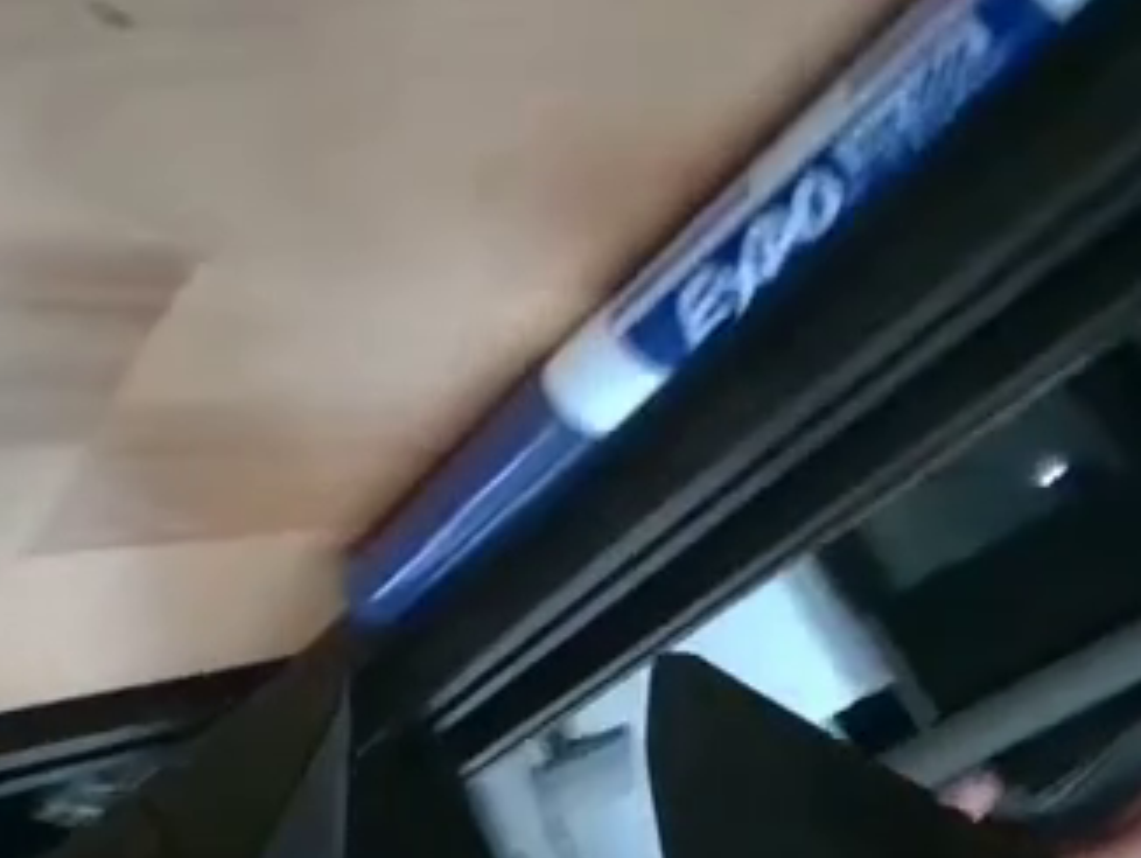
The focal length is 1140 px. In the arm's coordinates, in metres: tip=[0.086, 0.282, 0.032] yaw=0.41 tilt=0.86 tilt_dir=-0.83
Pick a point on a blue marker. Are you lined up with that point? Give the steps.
Blue marker: at (792, 204)
Where the gripper would land if lowered vertically: (395, 386)
Error right in the picture: about 0.041 m
Error up in the picture: about 0.017 m
Picture right, in the arm's axes = (cos(yaw), sin(yaw)) = (cos(0.41), sin(0.41)) = (0.917, 0.399)
Picture up, in the arm's axes = (-sin(yaw), cos(yaw)) = (-0.399, 0.917)
Move = error right * picture right + error up * picture up = 0.041 * (0.917, 0.399) + 0.017 * (-0.399, 0.917) = (0.031, 0.032) m
Goal = tip + move = (0.086, 0.282) + (0.031, 0.032) = (0.117, 0.314) m
Length of the move = sqrt(0.031^2 + 0.032^2) = 0.045 m
Lined up (within 0.02 m)? 0.045 >= 0.02, so no
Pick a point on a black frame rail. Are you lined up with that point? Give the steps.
Black frame rail: at (1111, 113)
Where the gripper would land if lowered vertically: (395, 386)
Error right in the picture: about 0.074 m
Error up in the picture: about 0.020 m
Picture right, in the arm's axes = (cos(yaw), sin(yaw)) = (cos(0.41), sin(0.41)) = (0.917, 0.399)
Picture up, in the arm's axes = (-sin(yaw), cos(yaw)) = (-0.399, 0.917)
Move = error right * picture right + error up * picture up = 0.074 * (0.917, 0.399) + 0.020 * (-0.399, 0.917) = (0.060, 0.048) m
Goal = tip + move = (0.086, 0.282) + (0.060, 0.048) = (0.146, 0.330) m
Length of the move = sqrt(0.060^2 + 0.048^2) = 0.077 m
Lined up (within 0.02 m)? 0.077 >= 0.02, so no
